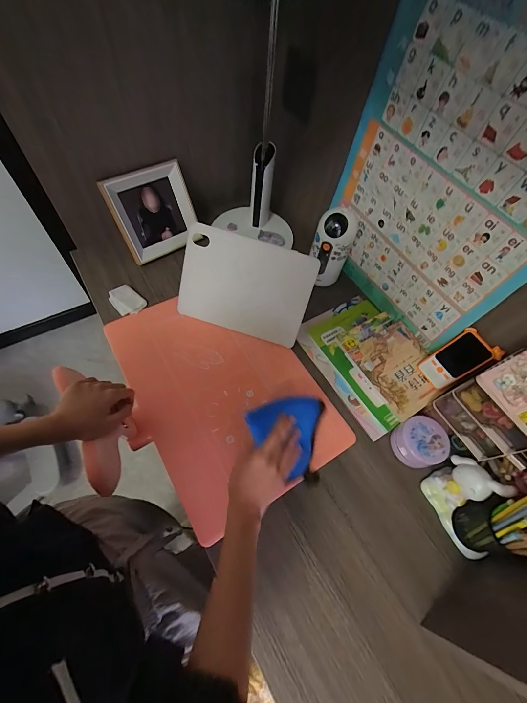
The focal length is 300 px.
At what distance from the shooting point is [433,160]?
1.519 ft

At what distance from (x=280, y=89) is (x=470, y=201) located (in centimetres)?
41.0

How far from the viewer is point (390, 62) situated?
46.6cm

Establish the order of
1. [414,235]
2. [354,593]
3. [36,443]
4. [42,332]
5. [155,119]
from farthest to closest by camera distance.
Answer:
[42,332]
[155,119]
[414,235]
[354,593]
[36,443]

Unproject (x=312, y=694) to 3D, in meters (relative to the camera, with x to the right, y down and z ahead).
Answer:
(0.065, 0.450, 0.392)

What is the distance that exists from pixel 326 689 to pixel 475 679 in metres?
0.22

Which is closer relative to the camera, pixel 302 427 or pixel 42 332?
pixel 302 427

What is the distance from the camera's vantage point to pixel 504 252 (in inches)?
17.06

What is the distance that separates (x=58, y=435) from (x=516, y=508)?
60.2 centimetres

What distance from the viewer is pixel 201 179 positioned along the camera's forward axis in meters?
0.94

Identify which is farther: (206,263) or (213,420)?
(206,263)

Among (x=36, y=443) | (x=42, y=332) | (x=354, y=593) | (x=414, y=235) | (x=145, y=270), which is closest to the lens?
(x=36, y=443)

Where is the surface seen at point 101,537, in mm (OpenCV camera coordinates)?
(-195, 225, 361)

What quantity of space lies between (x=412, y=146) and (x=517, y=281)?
266 millimetres

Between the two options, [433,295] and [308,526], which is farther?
[433,295]

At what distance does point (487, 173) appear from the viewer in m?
0.41

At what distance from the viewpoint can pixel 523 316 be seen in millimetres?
452

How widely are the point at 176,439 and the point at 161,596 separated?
22.8 centimetres

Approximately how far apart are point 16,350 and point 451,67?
168.3 cm

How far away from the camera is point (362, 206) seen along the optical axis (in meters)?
0.63

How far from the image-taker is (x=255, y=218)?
801 millimetres

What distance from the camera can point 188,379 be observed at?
0.58 m

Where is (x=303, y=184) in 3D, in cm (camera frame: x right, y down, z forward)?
(9.9, -41.6, 74.5)
